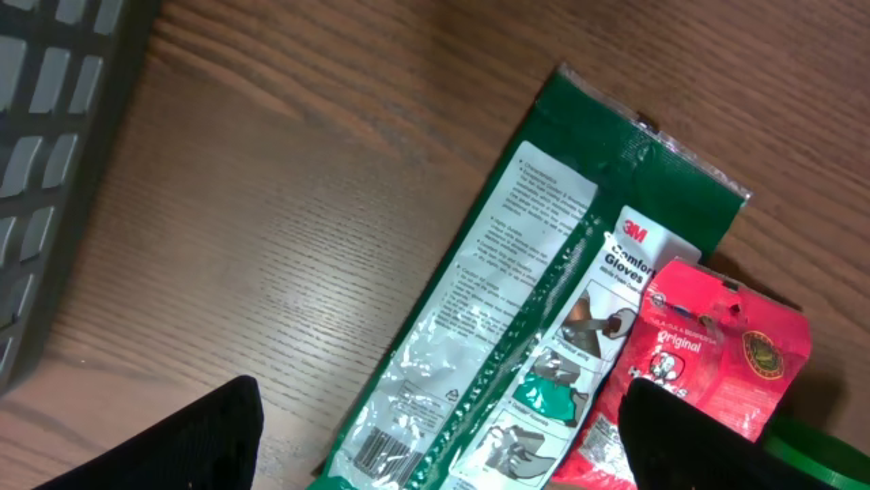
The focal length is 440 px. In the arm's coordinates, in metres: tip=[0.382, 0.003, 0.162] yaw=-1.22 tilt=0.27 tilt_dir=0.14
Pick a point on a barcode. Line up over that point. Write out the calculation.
Barcode: at (385, 460)
Going straight down, the gripper lands at: (420, 247)
Gap right in the picture ~ -0.022 m
Gap up in the picture ~ -0.137 m
Picture right, in the arm's axes = (cos(yaw), sin(yaw)) = (cos(-1.22), sin(-1.22)) = (0.344, -0.939)
Picture up, in the arm's axes = (-sin(yaw), cos(yaw)) = (0.939, 0.344)
Move = gap right * picture right + gap up * picture up = -0.022 * (0.344, -0.939) + (-0.137) * (0.939, 0.344) = (-0.136, -0.026) m
New position = tip + move = (0.382, 0.003) + (-0.136, -0.026) = (0.246, -0.023) m
Length of the move = sqrt((-0.136)**2 + (-0.026)**2) = 0.138 m
Already lined up (within 0.02 m)? 0.138 >= 0.02, so no
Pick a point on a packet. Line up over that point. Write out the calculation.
Packet: at (602, 203)
Going straight down, the gripper lands at: (420, 247)
Gap right in the picture ~ 0.104 m
Gap up in the picture ~ 0.028 m
Picture right, in the arm's axes = (cos(yaw), sin(yaw)) = (cos(-1.22), sin(-1.22)) = (0.344, -0.939)
Picture up, in the arm's axes = (-sin(yaw), cos(yaw)) = (0.939, 0.344)
Move = gap right * picture right + gap up * picture up = 0.104 * (0.344, -0.939) + 0.028 * (0.939, 0.344) = (0.062, -0.088) m
New position = tip + move = (0.382, 0.003) + (0.062, -0.088) = (0.444, -0.085) m
Length of the move = sqrt(0.062**2 + (-0.088)**2) = 0.108 m
Already lined up (within 0.02 m)? 0.108 >= 0.02, so no
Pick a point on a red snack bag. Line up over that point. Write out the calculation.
Red snack bag: at (717, 345)
Going straight down, the gripper lands at: (420, 247)
Gap right in the picture ~ 0.168 m
Gap up in the picture ~ -0.051 m
Picture right, in the arm's axes = (cos(yaw), sin(yaw)) = (cos(-1.22), sin(-1.22)) = (0.344, -0.939)
Picture up, in the arm's axes = (-sin(yaw), cos(yaw)) = (0.939, 0.344)
Move = gap right * picture right + gap up * picture up = 0.168 * (0.344, -0.939) + (-0.051) * (0.939, 0.344) = (0.010, -0.175) m
New position = tip + move = (0.382, 0.003) + (0.010, -0.175) = (0.392, -0.172) m
Length of the move = sqrt(0.010**2 + (-0.175)**2) = 0.175 m
Already lined up (within 0.02 m)? 0.175 >= 0.02, so no
